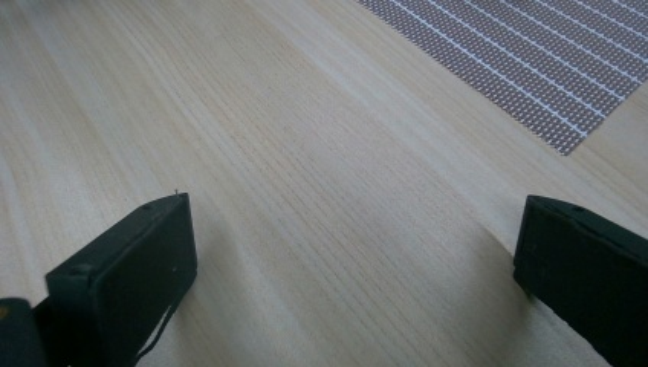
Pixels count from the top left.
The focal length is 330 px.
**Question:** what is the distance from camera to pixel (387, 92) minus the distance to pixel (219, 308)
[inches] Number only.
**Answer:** 1.6

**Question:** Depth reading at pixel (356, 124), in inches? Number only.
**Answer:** 5.9

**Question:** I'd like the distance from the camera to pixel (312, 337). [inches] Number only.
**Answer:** 4.4

